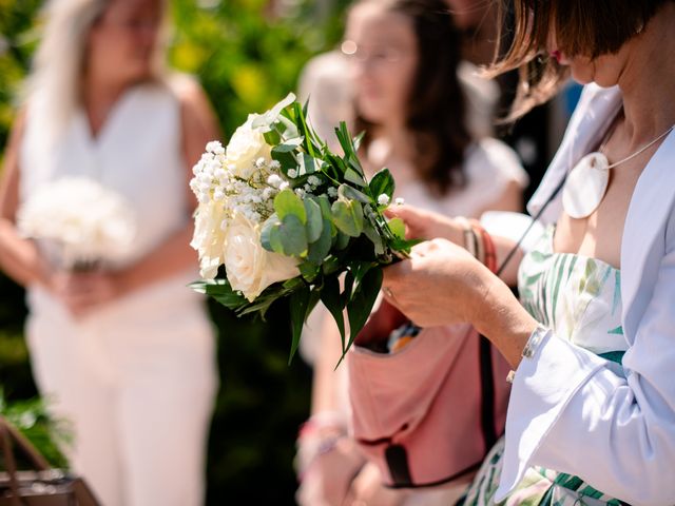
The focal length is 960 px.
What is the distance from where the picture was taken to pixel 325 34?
5020 mm

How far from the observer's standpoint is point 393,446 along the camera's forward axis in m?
2.04

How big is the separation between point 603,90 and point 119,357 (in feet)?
7.68

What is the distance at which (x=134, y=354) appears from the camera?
3.71m

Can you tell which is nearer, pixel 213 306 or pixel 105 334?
pixel 105 334

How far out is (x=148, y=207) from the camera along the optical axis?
3.73 metres

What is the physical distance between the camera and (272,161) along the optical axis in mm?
1564

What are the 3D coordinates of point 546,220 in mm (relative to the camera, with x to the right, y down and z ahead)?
(441, -68, 2029)

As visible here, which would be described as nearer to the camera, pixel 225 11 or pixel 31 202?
pixel 31 202

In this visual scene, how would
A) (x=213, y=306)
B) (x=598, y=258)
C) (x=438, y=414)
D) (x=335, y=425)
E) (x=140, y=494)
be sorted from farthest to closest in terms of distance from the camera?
1. (x=213, y=306)
2. (x=140, y=494)
3. (x=335, y=425)
4. (x=438, y=414)
5. (x=598, y=258)

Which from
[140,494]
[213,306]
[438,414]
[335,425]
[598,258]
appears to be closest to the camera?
[598,258]

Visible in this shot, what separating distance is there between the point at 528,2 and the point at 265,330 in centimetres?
305

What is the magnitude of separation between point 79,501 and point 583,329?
1.04 m

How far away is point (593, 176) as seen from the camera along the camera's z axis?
1.83m

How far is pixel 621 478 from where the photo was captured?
4.93 feet

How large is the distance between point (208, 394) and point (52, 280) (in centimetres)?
75

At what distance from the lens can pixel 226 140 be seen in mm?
4512

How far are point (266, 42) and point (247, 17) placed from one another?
0.60 feet

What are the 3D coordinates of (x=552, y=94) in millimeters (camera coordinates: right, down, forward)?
(464, -343, 2080)

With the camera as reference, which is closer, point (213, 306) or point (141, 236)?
point (141, 236)

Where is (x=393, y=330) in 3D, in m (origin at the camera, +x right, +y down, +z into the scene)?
(0.12, 0.16, 2.03)

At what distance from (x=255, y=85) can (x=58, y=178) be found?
3.92 feet

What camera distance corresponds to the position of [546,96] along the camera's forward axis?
2.04 meters
